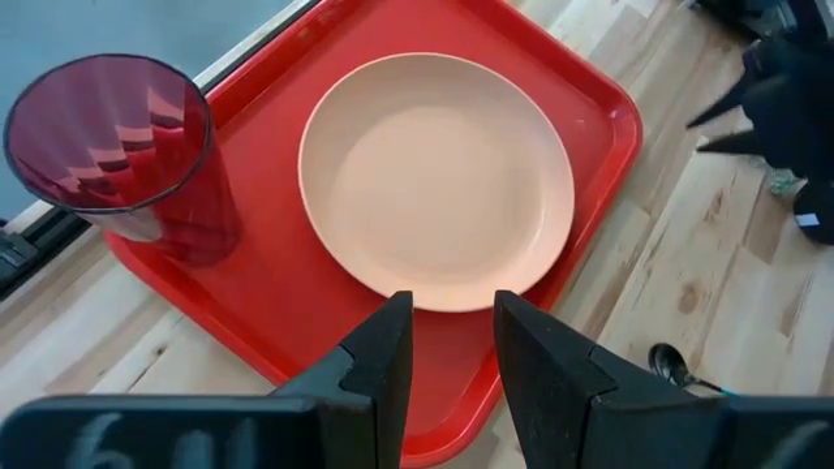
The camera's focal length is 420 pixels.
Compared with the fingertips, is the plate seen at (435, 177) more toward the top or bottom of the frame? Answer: Top.
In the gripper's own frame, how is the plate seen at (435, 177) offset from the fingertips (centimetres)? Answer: right by 0.4, down by 2.9, forward by 30.4
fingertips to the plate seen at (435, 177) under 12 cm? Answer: No.
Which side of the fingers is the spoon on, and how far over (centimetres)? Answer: right by 21.2
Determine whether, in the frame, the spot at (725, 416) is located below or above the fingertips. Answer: Below.
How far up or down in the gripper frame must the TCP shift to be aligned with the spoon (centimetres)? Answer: down by 17.9
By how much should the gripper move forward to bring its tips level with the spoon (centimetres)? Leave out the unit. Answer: 21.9
